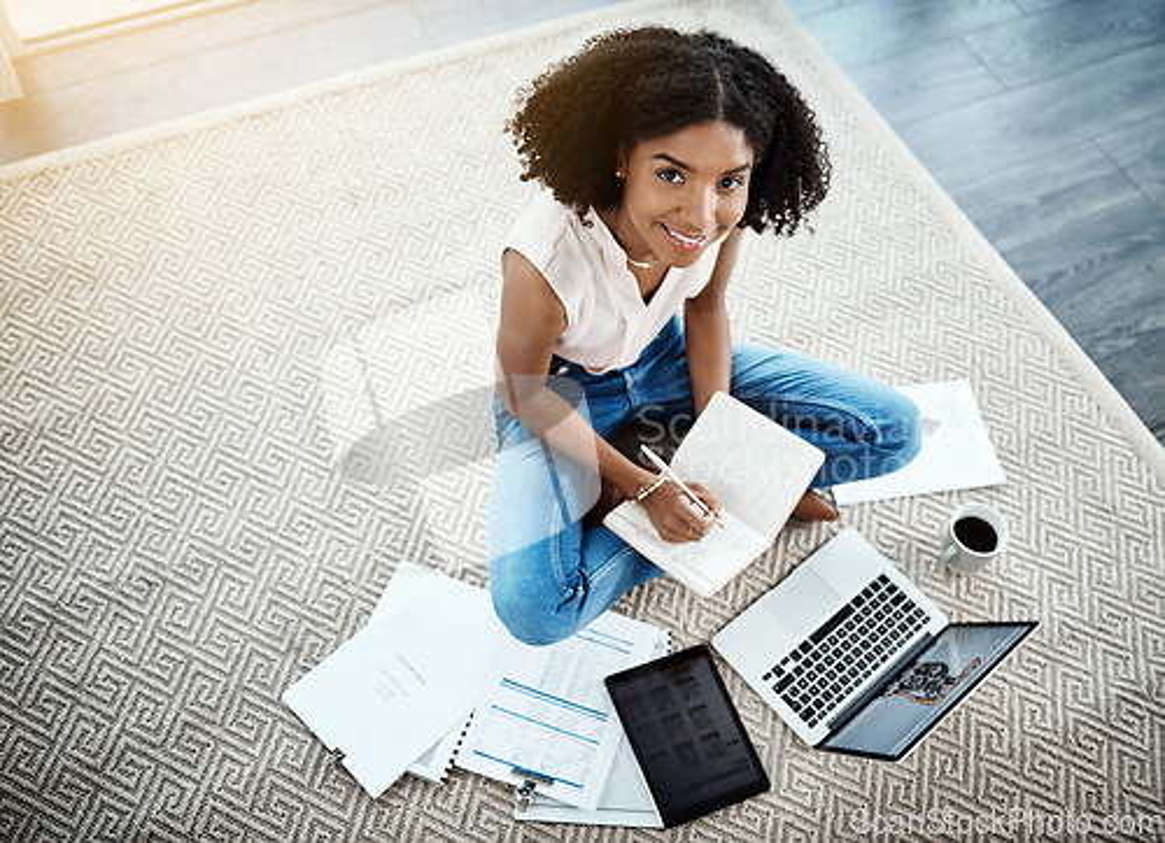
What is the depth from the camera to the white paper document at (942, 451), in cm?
163.2
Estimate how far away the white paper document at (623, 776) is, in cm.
133.1
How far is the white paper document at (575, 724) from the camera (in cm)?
138.1
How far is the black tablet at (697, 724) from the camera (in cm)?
136.9
